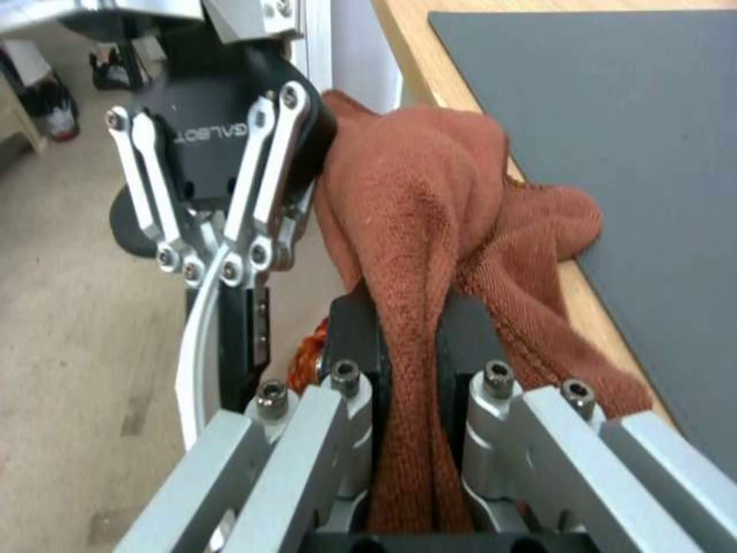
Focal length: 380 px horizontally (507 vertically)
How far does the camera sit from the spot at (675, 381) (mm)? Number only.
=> 130
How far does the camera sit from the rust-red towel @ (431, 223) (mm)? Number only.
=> 117
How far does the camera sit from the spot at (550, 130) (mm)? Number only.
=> 225
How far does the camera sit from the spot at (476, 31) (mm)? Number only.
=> 322
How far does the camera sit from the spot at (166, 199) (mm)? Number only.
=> 166
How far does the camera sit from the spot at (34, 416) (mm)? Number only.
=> 859
